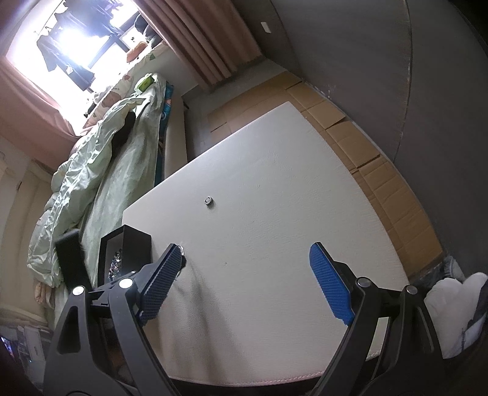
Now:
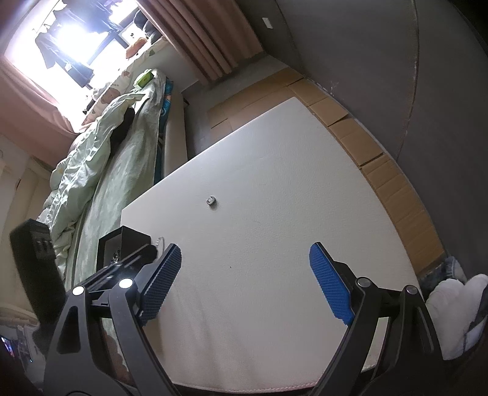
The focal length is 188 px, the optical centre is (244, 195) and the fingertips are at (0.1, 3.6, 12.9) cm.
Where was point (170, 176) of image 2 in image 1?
[169, 178]
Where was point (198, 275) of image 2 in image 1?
[197, 274]
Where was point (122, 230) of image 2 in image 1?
[123, 229]
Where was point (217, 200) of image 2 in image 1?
[214, 200]
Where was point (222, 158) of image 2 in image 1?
[219, 160]
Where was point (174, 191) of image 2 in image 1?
[173, 192]
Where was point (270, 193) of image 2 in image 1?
[264, 194]
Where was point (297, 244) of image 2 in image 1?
[296, 244]
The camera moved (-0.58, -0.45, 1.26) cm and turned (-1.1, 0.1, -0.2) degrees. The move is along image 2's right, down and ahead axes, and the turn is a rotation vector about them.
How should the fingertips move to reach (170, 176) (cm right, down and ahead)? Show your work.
Same point in image 1: (169, 178)
Lens distortion: small
Corrected for the turn = (169, 178) rotated by (1.1, -0.1, 0.2) degrees = (169, 174)
Shift in y = 174 - 176 = -2 px, too small to triangulate
Estimated depth ≈ 34.0 cm
Right of the camera ≈ -14.4 cm
Down from the camera ≈ -3.6 cm
From the fingertips = (right, down, depth) - fingertips = (-14.4, -3.6, 34.0) - (0.1, 3.6, 12.9) = (-14.5, -7.2, 21.1) cm
Between the fingers? no
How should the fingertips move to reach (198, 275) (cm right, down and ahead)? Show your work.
Same point in image 1: (197, 274)
Lens distortion: small
Corrected for the turn = (197, 274) rotated by (1.1, -0.1, 0.2) degrees = (197, 270)
Shift in y = 270 - 275 = -5 px, too small to triangulate
Estimated depth ≈ 22.3 cm
Right of the camera ≈ -6.1 cm
Down from the camera ≈ 10.4 cm
From the fingertips = (right, down, depth) - fingertips = (-6.1, 10.4, 22.3) - (0.1, 3.6, 12.9) = (-6.2, 6.8, 9.4) cm
Between the fingers? no
